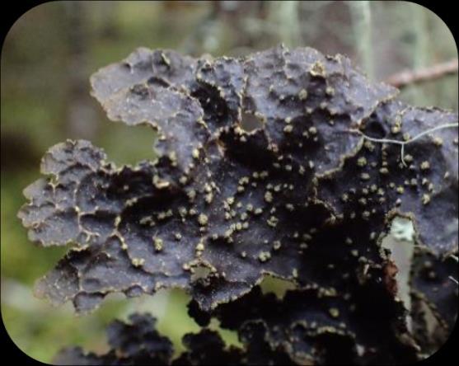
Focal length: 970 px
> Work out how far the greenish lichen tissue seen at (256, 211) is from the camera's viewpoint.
15.4 cm.
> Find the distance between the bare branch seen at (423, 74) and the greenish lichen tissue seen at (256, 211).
7.4 cm.
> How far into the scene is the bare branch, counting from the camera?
21.2 cm.
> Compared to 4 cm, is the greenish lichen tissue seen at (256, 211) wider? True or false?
True.
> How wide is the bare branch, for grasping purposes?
0.3 cm.
